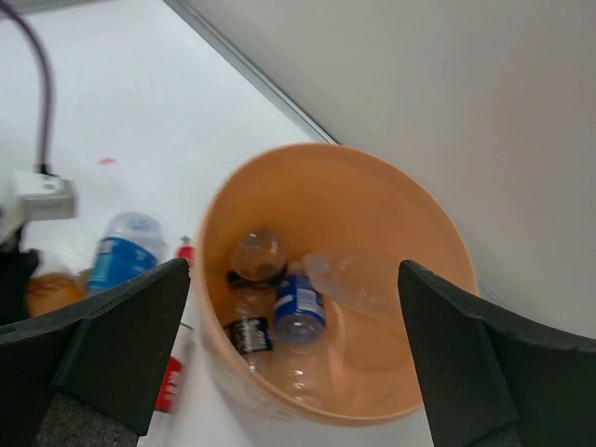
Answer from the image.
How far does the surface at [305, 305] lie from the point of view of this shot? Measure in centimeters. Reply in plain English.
The surface at [305, 305] is at a depth of 43.7 cm.
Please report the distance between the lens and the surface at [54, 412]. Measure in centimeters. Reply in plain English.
Along the camera's viewing axis, the surface at [54, 412] is 7.2 cm out.
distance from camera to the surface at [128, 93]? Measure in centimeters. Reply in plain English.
The camera is separated from the surface at [128, 93] by 62.4 cm.
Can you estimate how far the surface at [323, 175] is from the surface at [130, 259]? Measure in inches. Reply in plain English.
Measured in 3D, the distance from the surface at [130, 259] to the surface at [323, 175] is 9.8 in.
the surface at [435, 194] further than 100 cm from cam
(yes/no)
no
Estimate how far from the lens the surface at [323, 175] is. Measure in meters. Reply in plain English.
From the viewpoint of this photo, the surface at [323, 175] is 0.363 m away.
